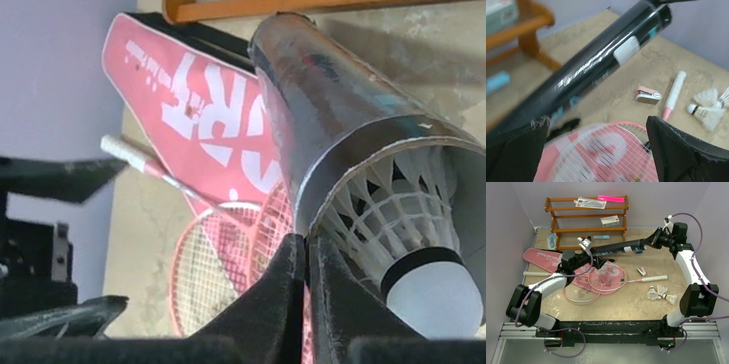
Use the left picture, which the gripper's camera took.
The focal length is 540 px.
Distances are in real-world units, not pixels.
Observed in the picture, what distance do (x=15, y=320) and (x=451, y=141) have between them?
11.43 inches

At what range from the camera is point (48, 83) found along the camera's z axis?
84.5 centimetres

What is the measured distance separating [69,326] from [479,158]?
26.0 cm

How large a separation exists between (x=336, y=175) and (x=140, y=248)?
0.684 m

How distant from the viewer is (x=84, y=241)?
0.918 m

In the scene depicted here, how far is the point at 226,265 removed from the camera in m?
0.592

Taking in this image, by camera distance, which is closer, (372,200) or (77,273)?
(372,200)

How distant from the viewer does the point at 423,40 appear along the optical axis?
0.409 metres

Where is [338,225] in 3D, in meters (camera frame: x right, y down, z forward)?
(0.026, 0.012, 0.144)

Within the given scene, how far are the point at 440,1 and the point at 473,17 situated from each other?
0.030m

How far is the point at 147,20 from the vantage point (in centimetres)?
78.5

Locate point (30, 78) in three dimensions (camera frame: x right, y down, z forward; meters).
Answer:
(-0.306, -0.151, 0.829)

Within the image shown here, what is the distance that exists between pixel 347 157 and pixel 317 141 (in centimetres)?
2.3

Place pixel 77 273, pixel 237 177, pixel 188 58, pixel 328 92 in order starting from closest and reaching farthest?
pixel 328 92 → pixel 237 177 → pixel 188 58 → pixel 77 273

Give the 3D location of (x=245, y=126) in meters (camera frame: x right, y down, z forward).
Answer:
(0.004, -0.059, 0.578)

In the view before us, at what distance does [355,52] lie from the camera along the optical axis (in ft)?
1.544

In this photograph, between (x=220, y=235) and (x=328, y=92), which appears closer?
(x=328, y=92)

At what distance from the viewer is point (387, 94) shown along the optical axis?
17.9 cm

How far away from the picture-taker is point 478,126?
36.8cm

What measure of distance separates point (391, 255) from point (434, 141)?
0.107 ft

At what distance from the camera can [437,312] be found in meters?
0.136

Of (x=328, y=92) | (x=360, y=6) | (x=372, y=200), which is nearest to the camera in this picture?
(x=372, y=200)

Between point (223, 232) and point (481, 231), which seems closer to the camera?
point (481, 231)
